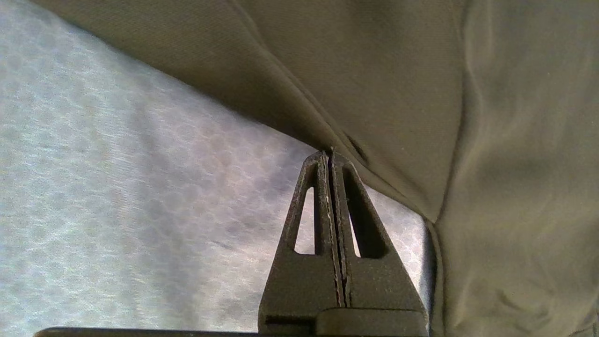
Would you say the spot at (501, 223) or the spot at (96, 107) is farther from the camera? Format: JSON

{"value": "spot at (501, 223)"}

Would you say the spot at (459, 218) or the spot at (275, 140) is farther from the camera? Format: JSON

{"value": "spot at (459, 218)"}

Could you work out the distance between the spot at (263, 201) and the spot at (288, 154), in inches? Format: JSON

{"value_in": 1.0}

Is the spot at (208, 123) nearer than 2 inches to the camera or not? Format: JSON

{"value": false}

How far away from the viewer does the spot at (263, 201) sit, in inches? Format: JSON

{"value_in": 5.7}

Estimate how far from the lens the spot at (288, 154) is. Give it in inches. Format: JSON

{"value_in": 5.8}

